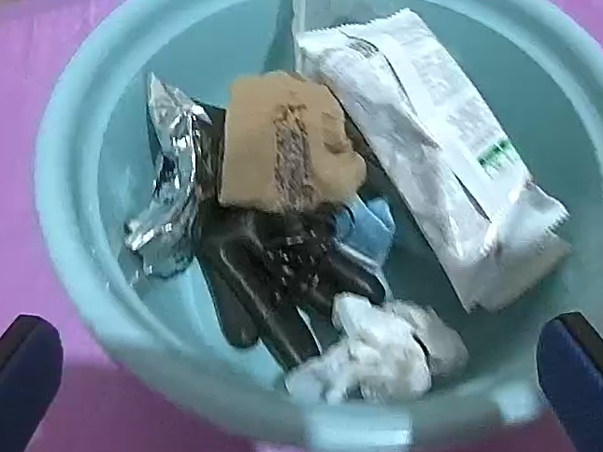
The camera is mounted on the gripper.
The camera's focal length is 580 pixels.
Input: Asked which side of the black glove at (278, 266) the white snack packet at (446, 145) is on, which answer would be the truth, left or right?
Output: right
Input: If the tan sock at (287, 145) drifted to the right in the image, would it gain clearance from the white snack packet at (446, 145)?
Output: no
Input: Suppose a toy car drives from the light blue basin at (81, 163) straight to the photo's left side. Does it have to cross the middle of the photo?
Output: no
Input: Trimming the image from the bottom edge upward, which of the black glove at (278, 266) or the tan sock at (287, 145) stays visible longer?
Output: the tan sock
